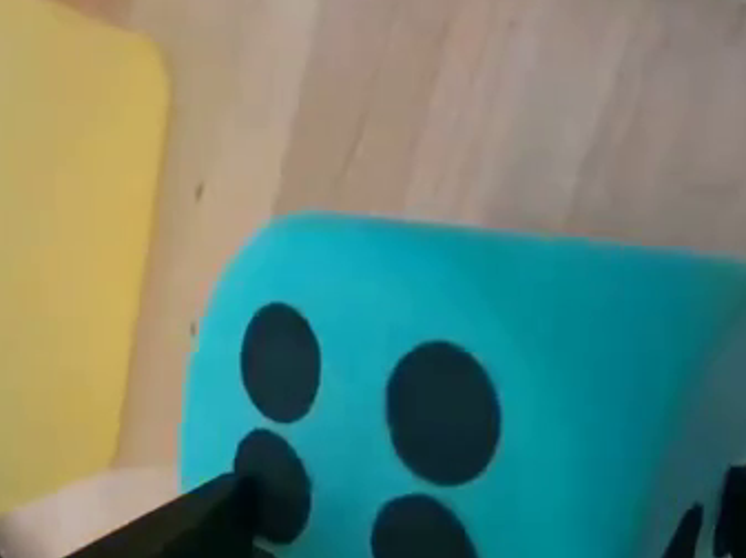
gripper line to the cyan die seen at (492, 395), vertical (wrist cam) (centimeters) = up 2.5
